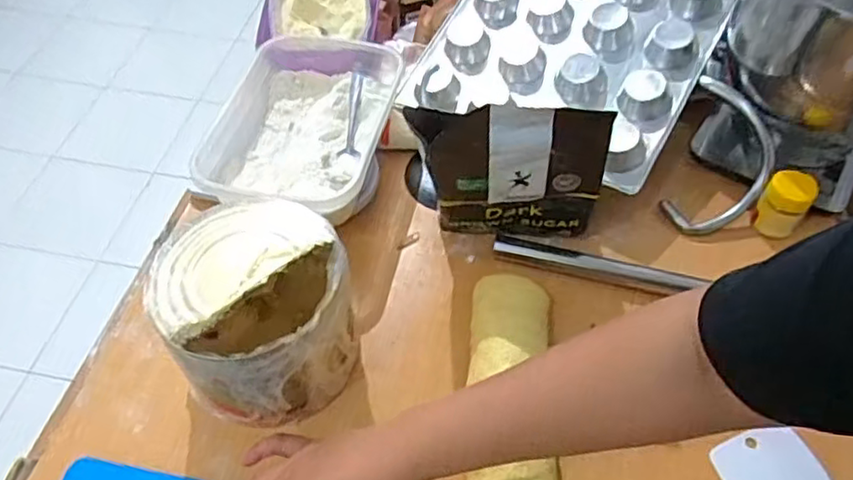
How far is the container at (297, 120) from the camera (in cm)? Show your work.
Edge pixels: (375, 44), (335, 225)
Real size ≈ 20.4 cm
Size in the image = √((375 - 335)² + (225 - 44)²) = 185 px
Focal length ≈ 650 px
Distance from the camera = focal length × real size / size in the image = 650 × 20.4 / 185 = 71.7 cm
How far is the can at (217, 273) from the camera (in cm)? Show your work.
Edge pixels: (251, 201), (251, 425)
Real size ≈ 19.4 cm
Size in the image = 425 - 201 = 224 px
Distance from the camera = focal length × real size / size in the image = 650 × 19.4 / 224 = 56.3 cm
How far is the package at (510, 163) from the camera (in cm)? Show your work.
Edge pixels: (403, 115), (613, 123)
Real size ≈ 19.9 cm
Size in the image = √((613 - 403)² + (123 - 115)²) = 210 px
Distance from the camera = focal length × real size / size in the image = 650 × 19.9 / 210 = 61.6 cm
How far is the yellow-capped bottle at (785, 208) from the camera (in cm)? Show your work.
Edge pixels: (805, 172), (763, 235)
Real size ≈ 7.9 cm
Size in the image = √((805 - 763)² + (235 - 172)²) = 76 px
Distance from the camera = focal length × real size / size in the image = 650 × 7.9 / 76 = 67.6 cm
